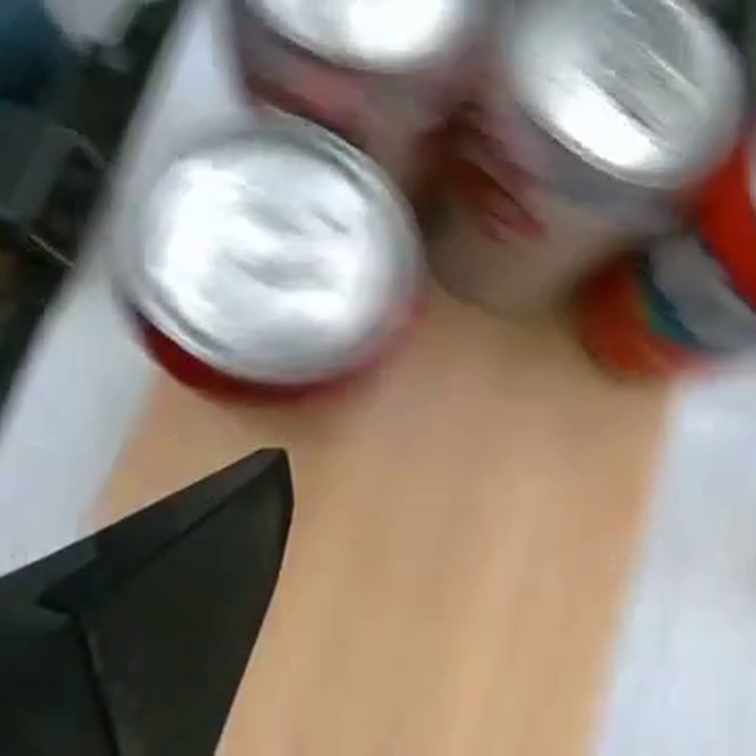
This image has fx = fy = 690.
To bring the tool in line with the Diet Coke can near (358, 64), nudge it left.
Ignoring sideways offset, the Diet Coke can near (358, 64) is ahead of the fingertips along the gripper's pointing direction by 3 inches.
